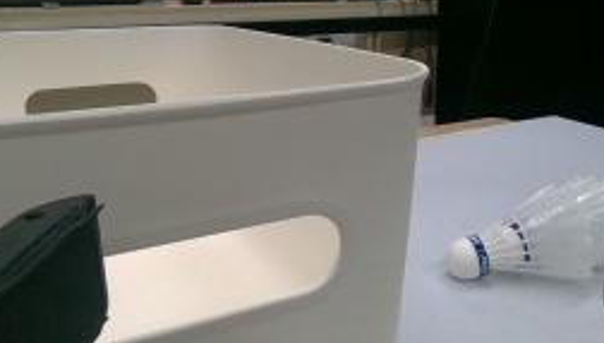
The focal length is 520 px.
**Compute the norm of the vector from the spot at [305, 137] to the spot at [219, 147]. I need it in meters.**
0.025m.

**Can you tell how far the spot at [305, 137] is from the camera? I need it in meters.**
0.143m.

**Which is the more distant of the spot at [204, 267] and the spot at [470, 32]?**
The spot at [470, 32].

**Depth comparison between the spot at [571, 265] and the spot at [219, 147]: which is farther?**
The spot at [571, 265].

